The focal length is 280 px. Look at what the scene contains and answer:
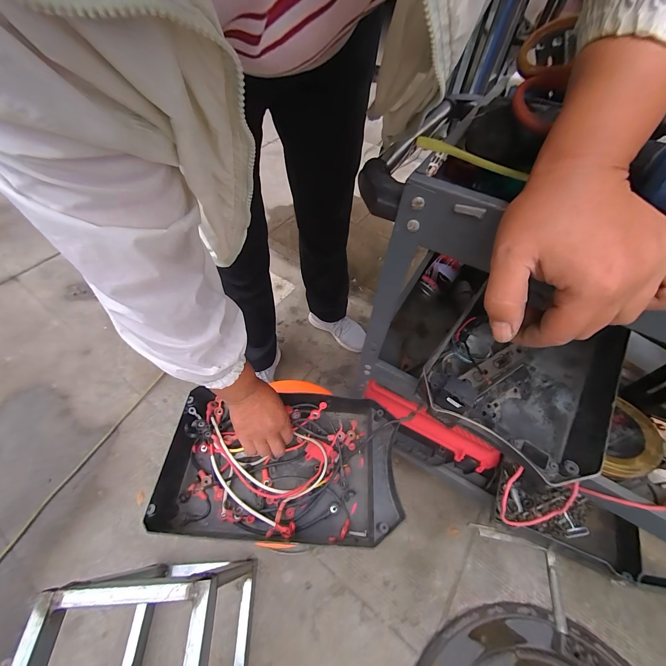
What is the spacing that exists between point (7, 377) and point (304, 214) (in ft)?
3.52

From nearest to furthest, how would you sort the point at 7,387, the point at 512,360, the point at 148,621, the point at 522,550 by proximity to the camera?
1. the point at 512,360
2. the point at 148,621
3. the point at 522,550
4. the point at 7,387

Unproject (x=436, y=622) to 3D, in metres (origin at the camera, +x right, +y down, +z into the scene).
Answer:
(0.228, 0.636, 0.624)

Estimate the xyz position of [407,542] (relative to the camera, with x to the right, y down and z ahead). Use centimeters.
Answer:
(18.2, 50.9, 69.1)

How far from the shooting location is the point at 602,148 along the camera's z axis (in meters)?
0.16

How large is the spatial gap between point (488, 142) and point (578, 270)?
19.0cm

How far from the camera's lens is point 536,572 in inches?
26.72

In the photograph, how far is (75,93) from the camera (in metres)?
0.13

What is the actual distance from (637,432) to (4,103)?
682mm

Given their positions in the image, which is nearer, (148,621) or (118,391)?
(148,621)

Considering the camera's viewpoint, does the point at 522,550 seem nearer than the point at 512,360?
No

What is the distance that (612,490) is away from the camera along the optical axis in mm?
395

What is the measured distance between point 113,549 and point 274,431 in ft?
2.05

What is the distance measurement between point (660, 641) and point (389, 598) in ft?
2.02

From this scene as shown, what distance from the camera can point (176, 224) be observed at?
0.709 ft

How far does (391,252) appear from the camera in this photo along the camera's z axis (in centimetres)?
29.5

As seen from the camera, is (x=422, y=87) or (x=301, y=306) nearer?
(x=422, y=87)

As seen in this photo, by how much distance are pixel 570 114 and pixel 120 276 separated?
1.043 ft

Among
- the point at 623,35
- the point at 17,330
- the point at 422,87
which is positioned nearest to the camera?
the point at 623,35

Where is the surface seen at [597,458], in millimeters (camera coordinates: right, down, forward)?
(300, 142, 322)

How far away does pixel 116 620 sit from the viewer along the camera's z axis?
60.4 cm

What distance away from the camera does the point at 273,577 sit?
64.6 centimetres

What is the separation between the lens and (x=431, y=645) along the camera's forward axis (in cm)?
60.4
